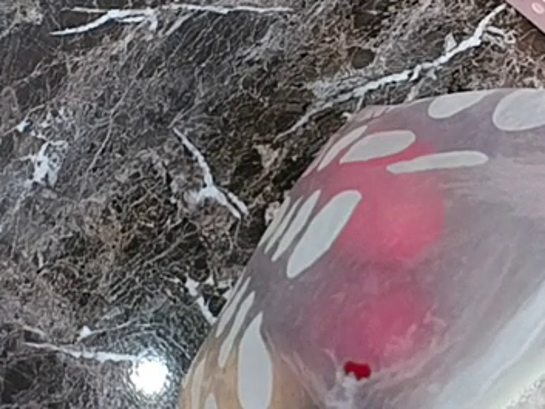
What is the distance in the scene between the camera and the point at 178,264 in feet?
1.047

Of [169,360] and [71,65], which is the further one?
[71,65]

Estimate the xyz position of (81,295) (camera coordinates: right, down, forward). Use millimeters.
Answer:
(-124, 58, 324)

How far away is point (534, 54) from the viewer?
311 mm

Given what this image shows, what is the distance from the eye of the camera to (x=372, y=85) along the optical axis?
319 millimetres

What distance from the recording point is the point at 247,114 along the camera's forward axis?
0.325 m

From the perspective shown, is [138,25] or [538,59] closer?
[538,59]

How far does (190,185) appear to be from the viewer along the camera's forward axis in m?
0.324

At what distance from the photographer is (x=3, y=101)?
344 millimetres

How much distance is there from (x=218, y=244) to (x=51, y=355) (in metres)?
0.137

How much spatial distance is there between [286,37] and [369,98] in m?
0.066

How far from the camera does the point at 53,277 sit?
327mm

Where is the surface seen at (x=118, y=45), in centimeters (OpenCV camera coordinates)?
(-10.6, -10.6, 33.9)

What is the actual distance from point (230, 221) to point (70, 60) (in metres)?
0.160

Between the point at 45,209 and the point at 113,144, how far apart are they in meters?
0.064

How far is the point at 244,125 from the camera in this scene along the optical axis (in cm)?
32.4

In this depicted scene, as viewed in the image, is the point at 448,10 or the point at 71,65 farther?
the point at 71,65

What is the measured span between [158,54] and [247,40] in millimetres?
60

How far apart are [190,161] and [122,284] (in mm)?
88

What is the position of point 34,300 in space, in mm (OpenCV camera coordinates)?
(-159, 63, 327)

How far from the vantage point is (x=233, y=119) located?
0.325 metres
